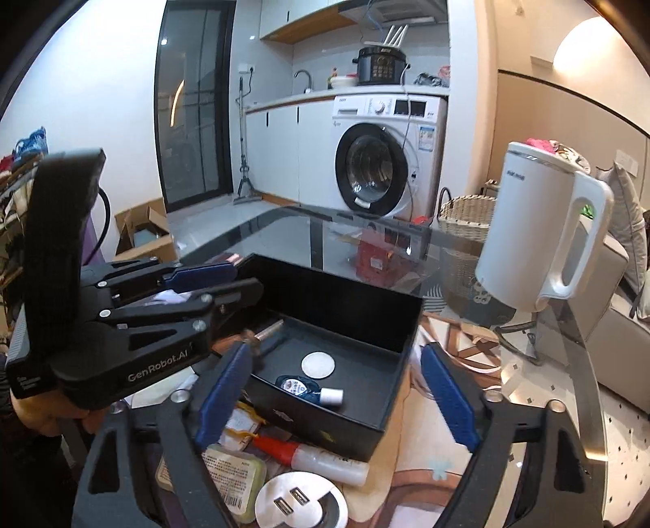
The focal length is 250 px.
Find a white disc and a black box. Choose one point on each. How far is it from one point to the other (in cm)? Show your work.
White disc: at (318, 364), depth ≈ 22.9 cm
Black box: at (402, 321), depth ≈ 22.1 cm
Difference in the image plane ≈ 8.9 cm
Depth difference = 22.9 - 22.1 = 0.8 cm
Distance = sqrt(difference in the image plane^2 + depth difference^2) = sqrt(8.9^2 + 0.8^2) = 8.9 cm
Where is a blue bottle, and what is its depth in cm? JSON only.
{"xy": [303, 386], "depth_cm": 20.0}
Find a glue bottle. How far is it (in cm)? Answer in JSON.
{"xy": [313, 459], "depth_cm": 13.8}
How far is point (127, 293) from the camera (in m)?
0.119
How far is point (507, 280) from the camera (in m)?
0.313
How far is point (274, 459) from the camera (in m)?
0.152
